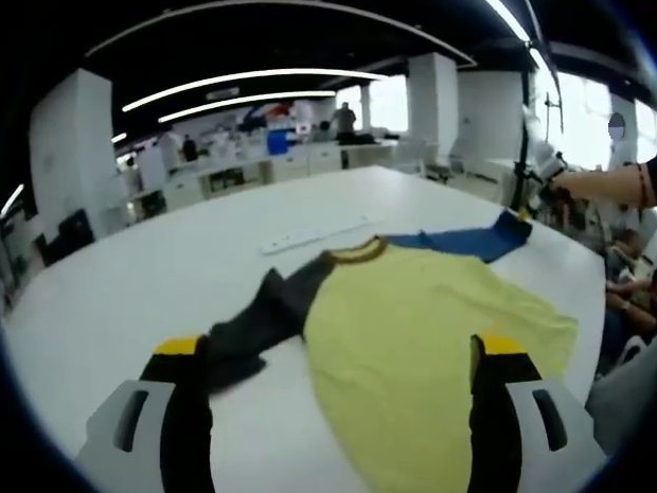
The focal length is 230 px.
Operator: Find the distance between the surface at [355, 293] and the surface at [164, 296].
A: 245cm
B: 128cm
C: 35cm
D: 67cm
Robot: C
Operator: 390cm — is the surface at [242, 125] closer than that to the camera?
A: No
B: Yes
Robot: A
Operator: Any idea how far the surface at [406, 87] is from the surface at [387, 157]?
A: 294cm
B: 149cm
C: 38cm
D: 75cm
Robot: A
